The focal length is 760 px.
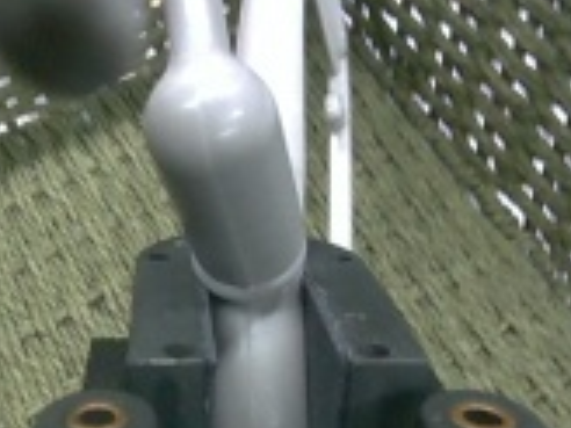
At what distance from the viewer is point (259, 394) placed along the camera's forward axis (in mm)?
89

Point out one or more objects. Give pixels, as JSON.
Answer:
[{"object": "grey hanger", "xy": [231, 179]}]

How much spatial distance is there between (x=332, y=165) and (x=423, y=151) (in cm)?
4.2

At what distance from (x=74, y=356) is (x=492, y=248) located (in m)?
0.149

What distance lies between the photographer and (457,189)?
28.8 cm

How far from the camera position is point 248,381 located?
90 mm

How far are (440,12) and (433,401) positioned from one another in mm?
210

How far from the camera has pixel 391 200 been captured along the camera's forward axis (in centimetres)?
28.5

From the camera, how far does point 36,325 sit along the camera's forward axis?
0.249 m

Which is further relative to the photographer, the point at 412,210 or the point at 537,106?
the point at 412,210

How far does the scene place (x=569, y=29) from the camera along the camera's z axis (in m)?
0.220

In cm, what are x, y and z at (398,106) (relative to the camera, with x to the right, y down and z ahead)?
(4.3, -4.2, 30.8)

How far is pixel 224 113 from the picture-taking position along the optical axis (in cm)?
7.6

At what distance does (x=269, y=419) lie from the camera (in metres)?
0.087

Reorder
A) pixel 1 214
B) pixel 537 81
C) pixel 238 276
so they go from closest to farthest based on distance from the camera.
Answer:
pixel 238 276, pixel 537 81, pixel 1 214

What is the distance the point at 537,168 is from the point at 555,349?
5.9cm

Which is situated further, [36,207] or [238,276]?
[36,207]

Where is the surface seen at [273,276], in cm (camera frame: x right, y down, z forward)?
(-0.2, 0.8, 9.2)
